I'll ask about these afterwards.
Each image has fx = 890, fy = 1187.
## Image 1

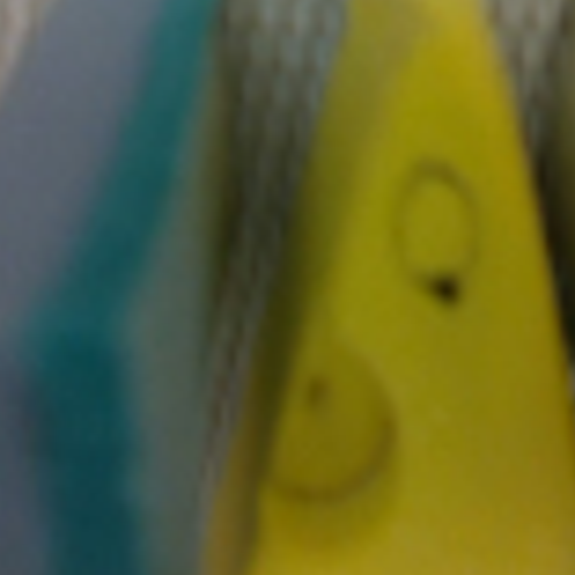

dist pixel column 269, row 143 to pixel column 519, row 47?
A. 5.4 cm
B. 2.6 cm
B

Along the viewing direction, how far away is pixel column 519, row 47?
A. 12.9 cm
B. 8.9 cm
B

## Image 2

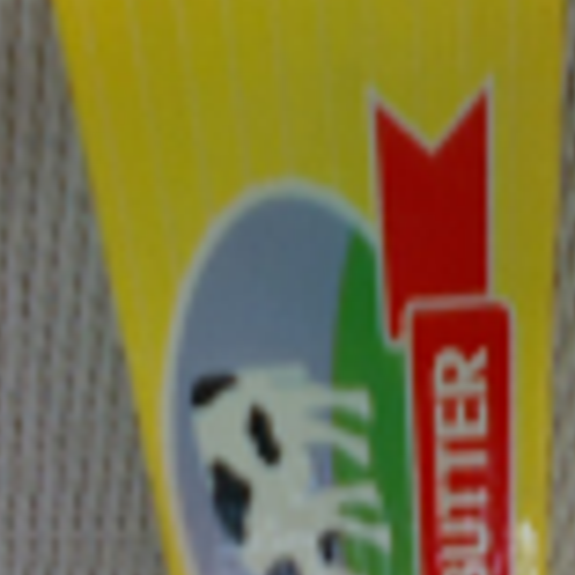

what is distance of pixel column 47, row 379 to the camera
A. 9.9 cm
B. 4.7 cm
A

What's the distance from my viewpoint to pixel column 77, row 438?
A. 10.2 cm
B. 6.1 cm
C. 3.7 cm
A

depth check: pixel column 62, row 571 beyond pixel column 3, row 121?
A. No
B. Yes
B

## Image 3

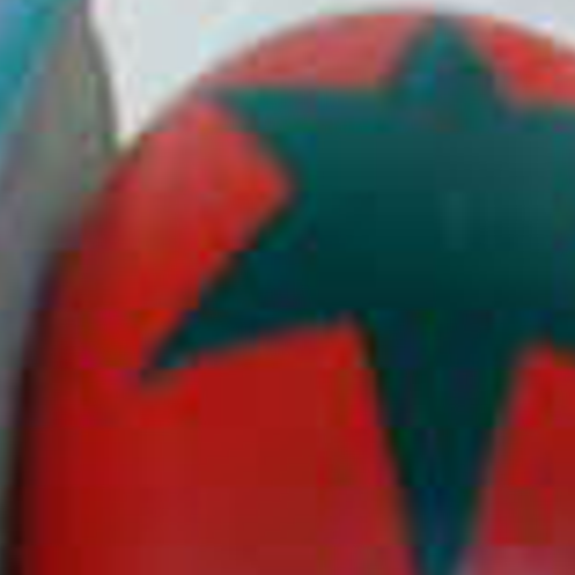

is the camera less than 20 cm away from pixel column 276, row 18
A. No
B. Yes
B

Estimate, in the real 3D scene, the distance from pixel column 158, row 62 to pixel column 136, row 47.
0.5 cm

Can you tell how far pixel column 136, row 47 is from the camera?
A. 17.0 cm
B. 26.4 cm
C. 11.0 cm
A

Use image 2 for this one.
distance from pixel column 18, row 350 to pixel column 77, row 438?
1.0 cm

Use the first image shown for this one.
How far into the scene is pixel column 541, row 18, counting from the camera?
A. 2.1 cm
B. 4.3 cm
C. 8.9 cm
C

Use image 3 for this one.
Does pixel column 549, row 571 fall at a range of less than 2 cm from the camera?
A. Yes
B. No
B

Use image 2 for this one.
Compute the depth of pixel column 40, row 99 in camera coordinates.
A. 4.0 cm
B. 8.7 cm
B

